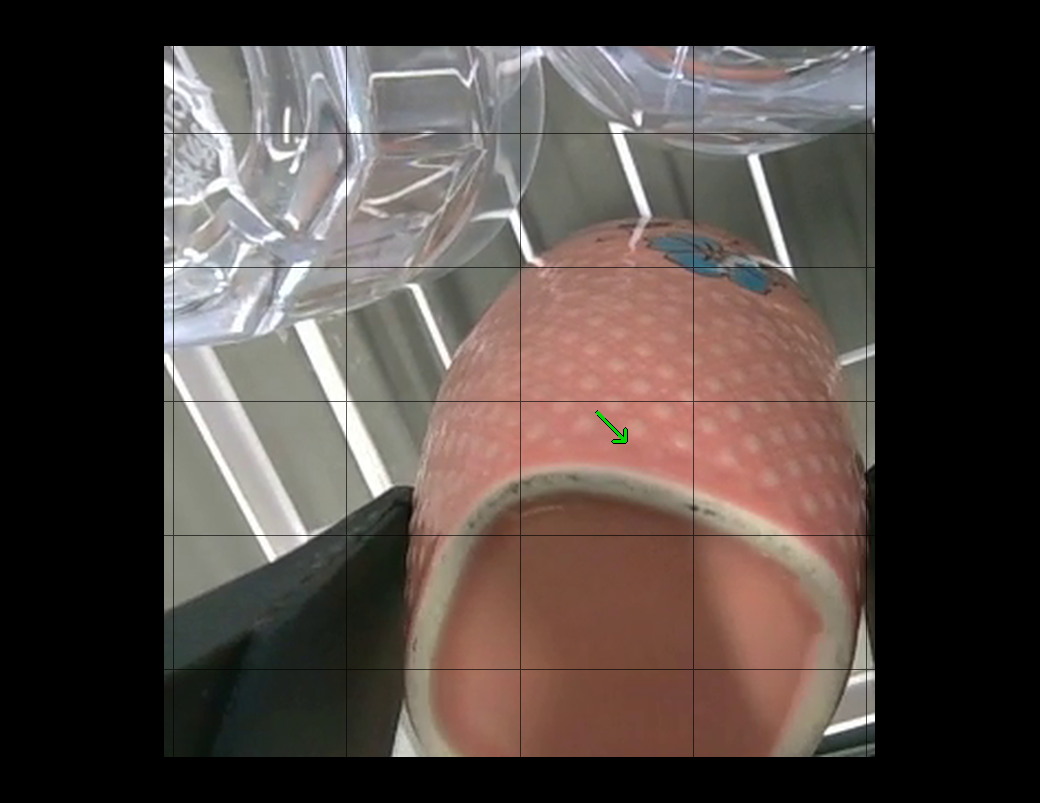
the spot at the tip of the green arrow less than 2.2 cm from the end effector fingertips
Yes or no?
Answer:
No
